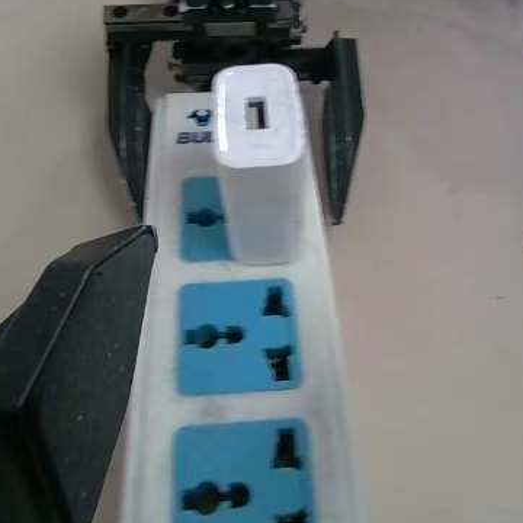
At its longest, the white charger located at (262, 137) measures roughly 2 in.
